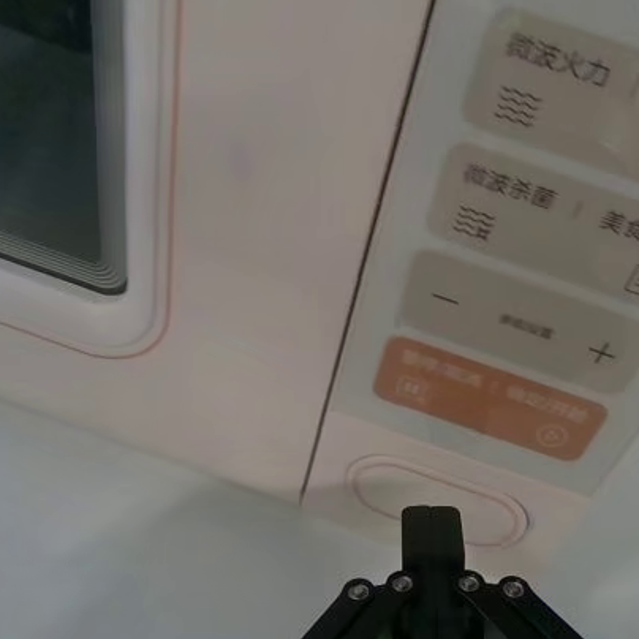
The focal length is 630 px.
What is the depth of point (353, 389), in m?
0.171
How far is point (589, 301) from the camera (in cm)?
13.9
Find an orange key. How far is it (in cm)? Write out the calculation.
Location: (494, 400)
Edge pixels: (381, 363), (592, 436)
Apparent size = √((592 − 381)² + (436 − 363)²) = 223 px
Actual size ≈ 5.8 cm
Distance from the camera = focal length × actual size ÷ apparent size = 630 × 5.8 ÷ 223 = 16.4 cm
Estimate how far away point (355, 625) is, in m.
0.130
